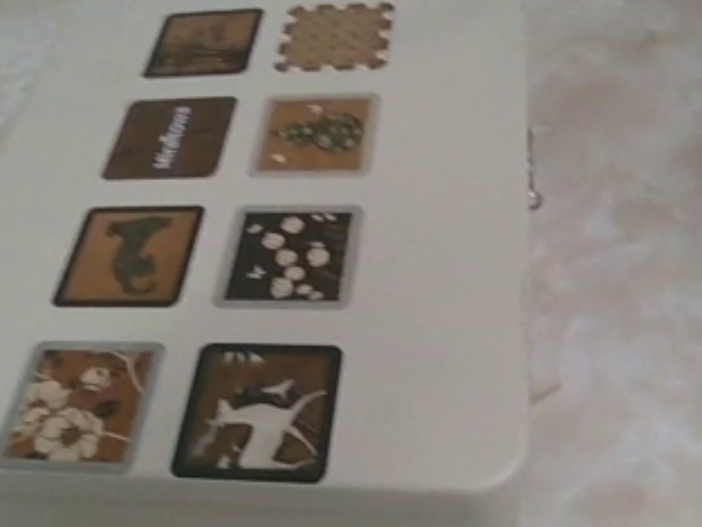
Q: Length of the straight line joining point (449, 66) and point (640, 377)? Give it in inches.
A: 5.0 inches
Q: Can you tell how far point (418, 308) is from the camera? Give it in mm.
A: 234 millimetres
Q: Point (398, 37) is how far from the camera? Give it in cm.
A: 31.3 centimetres
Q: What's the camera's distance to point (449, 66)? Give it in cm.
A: 29.7 centimetres
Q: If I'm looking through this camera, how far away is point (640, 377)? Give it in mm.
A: 307 millimetres
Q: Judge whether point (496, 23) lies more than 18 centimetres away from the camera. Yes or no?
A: Yes
